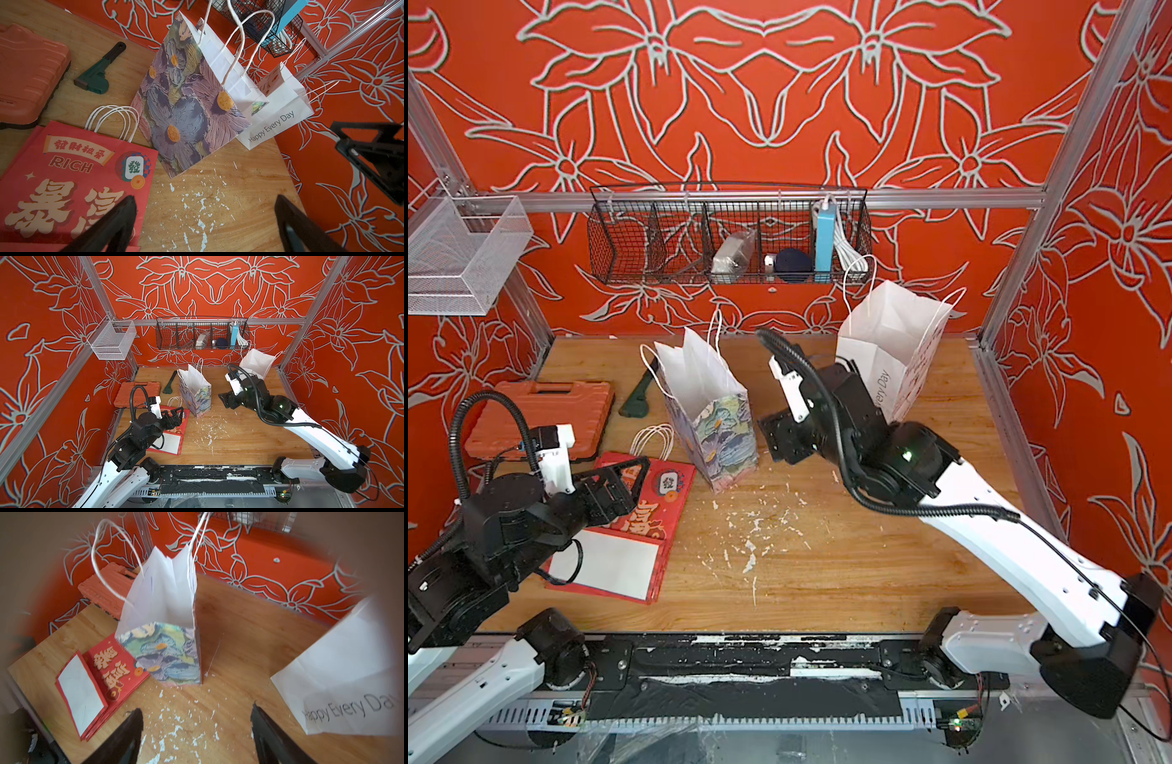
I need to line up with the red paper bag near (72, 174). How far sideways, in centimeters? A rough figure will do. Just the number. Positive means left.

+24

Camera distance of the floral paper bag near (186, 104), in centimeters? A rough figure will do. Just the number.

26

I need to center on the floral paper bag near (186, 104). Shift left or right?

left

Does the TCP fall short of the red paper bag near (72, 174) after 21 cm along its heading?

No

